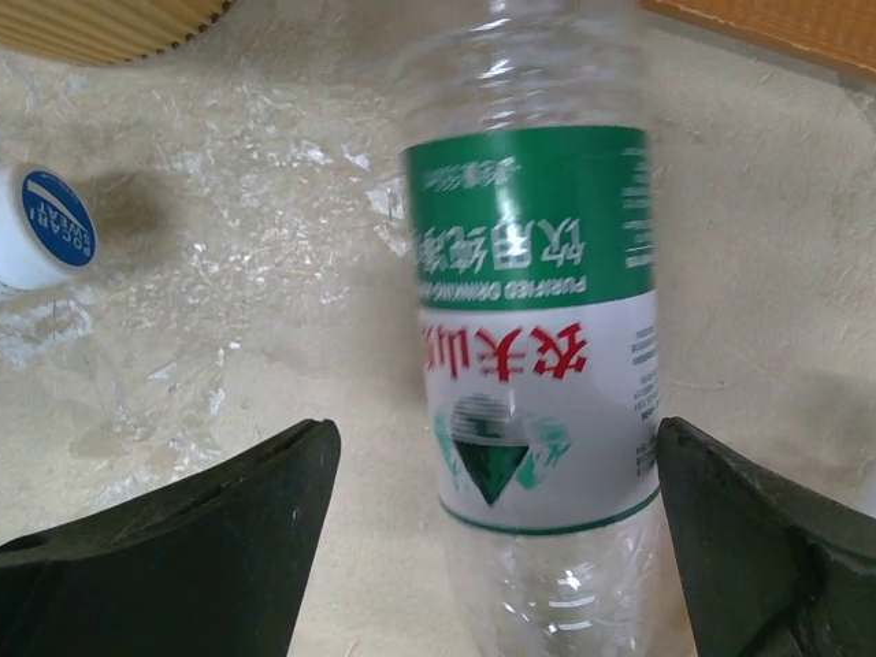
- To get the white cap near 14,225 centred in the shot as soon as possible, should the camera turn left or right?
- left
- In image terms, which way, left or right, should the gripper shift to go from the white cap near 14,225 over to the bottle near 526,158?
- right
